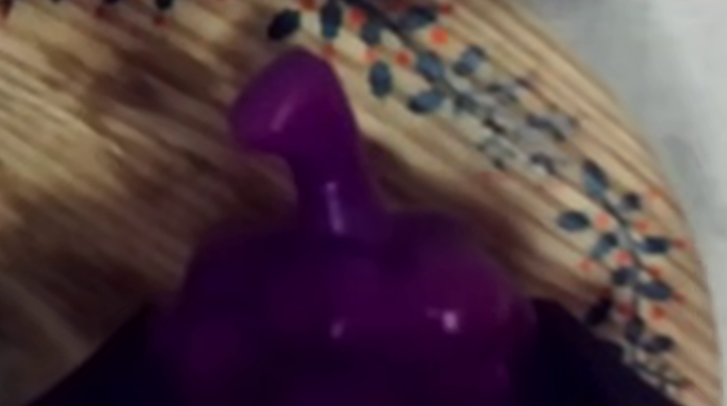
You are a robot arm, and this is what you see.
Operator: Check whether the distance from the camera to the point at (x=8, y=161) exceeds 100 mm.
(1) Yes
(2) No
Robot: 1
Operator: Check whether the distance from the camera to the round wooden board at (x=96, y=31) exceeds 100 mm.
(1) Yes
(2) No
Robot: 1
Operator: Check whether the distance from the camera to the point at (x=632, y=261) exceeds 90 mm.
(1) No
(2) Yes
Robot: 2
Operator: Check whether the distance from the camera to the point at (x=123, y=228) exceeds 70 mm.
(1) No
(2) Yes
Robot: 2
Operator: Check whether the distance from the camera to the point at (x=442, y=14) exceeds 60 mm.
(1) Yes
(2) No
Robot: 1
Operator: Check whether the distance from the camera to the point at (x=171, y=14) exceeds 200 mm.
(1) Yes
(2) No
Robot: 2
